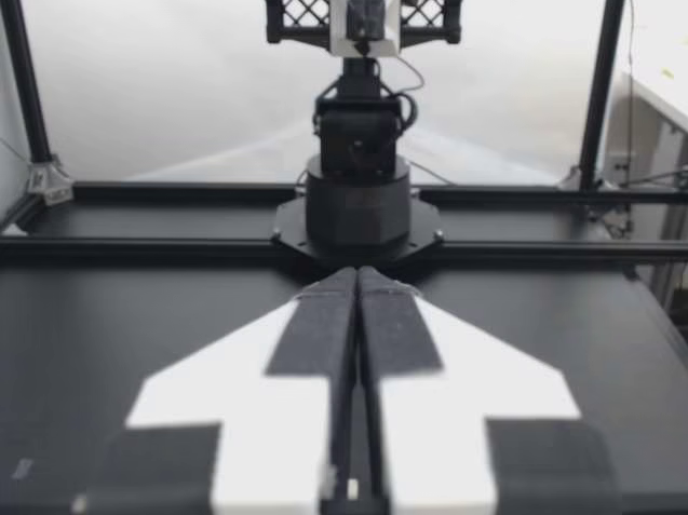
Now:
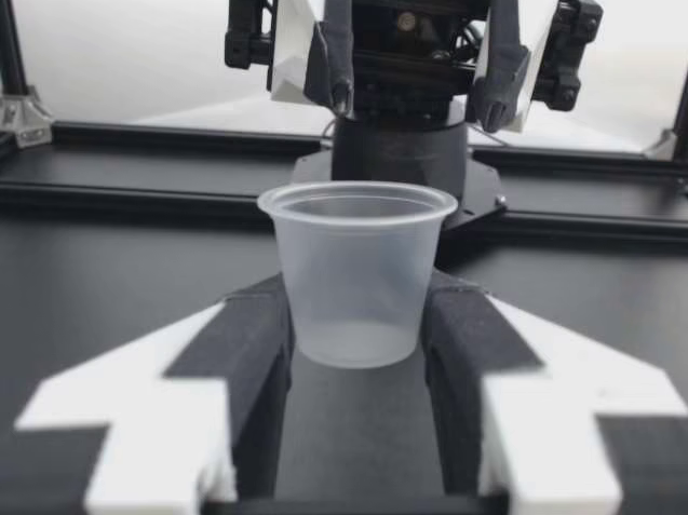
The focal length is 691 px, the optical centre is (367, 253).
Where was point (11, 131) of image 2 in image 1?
[40, 192]
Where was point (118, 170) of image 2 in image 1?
[132, 221]
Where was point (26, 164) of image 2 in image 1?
[55, 221]
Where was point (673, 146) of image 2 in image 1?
[579, 179]
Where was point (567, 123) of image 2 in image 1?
[494, 161]
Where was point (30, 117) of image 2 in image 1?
[55, 179]
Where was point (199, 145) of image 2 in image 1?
[195, 196]
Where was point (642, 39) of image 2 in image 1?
[551, 93]
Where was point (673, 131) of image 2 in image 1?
[579, 167]
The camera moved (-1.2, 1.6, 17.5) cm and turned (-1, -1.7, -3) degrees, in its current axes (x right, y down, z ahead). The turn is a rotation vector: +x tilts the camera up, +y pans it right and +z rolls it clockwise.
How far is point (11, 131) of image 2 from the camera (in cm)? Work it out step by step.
Same point in image 1: (40, 192)
Lens distortion: small
With the camera's turn undone = (40, 192) rotated by (1, 1.7, 3) degrees = (68, 164)
Parallax in x = 68 - 11 = 57 px
Pixels from centre = 68 - 367 = -299 px
Depth = (focal length · move right - pixels from centre · move ahead) / parallax = (691 · (-1.2) - (-299) · 17.5) / 57 = (-829.2 - (-5232.5)) / 57 = 4403.3 / 57 = 77.3 cm
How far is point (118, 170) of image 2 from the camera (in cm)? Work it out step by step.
Same point in image 1: (132, 221)
Lens distortion: small
With the camera's turn undone = (132, 221) rotated by (1, 1.7, 3) degrees = (157, 198)
Parallax in x = 157 - 118 = 39 px
Pixels from centre = 157 - 367 = -210 px
Depth = (focal length · move right - pixels from centre · move ahead) / parallax = (691 · (-1.2) - (-210) · 17.5) / 39 = (-829.2 - (-3675)) / 39 = 2845.8 / 39 = 73.0 cm
